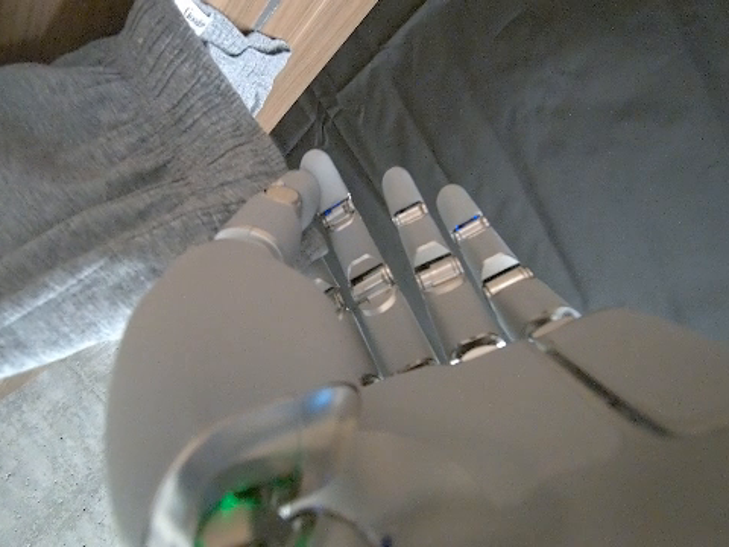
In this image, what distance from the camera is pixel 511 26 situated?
1.648 ft

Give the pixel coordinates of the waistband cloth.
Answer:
[61, 198]

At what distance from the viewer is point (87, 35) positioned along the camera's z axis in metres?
0.172

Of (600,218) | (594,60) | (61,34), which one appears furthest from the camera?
(600,218)

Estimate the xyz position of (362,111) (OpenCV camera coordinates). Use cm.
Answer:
(-0.9, -24.7, 57.7)

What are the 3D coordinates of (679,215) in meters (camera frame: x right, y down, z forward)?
(0.435, -0.073, 0.543)

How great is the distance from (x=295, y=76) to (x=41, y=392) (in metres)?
0.945

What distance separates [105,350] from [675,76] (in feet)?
4.318

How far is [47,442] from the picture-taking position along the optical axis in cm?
71.6

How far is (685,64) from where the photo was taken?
48.3 cm

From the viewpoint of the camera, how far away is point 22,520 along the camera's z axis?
621 mm

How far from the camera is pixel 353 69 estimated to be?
560 mm

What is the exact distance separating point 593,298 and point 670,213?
0.474 ft

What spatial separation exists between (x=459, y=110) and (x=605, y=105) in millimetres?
183

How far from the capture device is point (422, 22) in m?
0.521

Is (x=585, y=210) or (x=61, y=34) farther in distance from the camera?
(x=585, y=210)

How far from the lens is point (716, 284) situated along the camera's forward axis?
1.853 feet

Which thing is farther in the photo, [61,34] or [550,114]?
[550,114]
